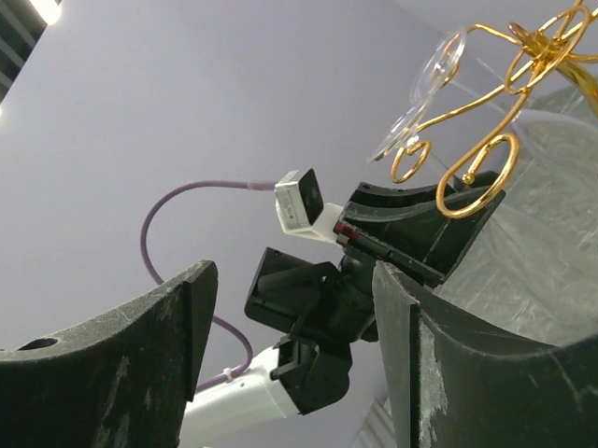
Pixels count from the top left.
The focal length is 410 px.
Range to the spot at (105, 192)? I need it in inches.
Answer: 28.0 inches
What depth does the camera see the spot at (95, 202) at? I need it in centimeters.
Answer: 70.9 centimeters
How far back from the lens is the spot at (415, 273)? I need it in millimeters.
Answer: 320 millimeters
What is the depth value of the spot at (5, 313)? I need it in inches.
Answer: 27.0 inches
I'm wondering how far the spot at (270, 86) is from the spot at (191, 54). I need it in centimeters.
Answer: 15.2 centimeters
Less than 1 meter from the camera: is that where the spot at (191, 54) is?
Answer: Yes
